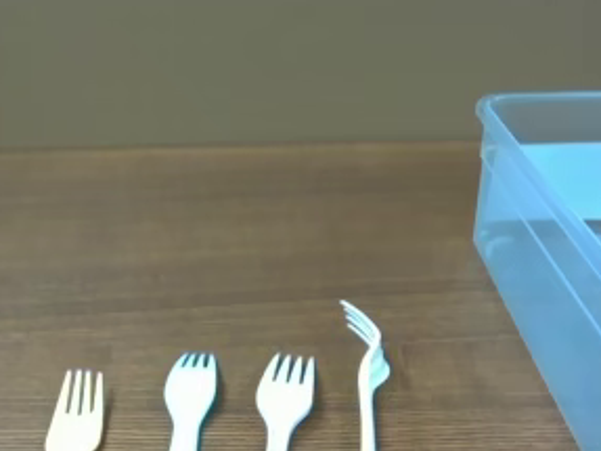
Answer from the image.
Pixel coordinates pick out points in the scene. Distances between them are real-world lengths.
Measure the straight-line distance from the spot at <281, 51> to the spot at <528, 19>. Reply in plain English.
8.1 in

What's the depth of the spot at <281, 51> in this frame? Reply in plain English.
That's 23.2 in.

how far the spot at <453, 17> from the spot at <461, 376>
Reply in plain English.
My estimate is 13.3 in.

Is the spot at <576, 387> or the spot at <453, 17> the nearer one? Reply in plain English.
Looks like the spot at <576, 387>.

Work out how far the spot at <576, 387> is from the spot at <555, 15>. Reply in plain English.
My estimate is 14.7 in.

In this picture, how far from the camera is the spot at <528, 19>? Reply in plain English.
23.3 in, roughly.

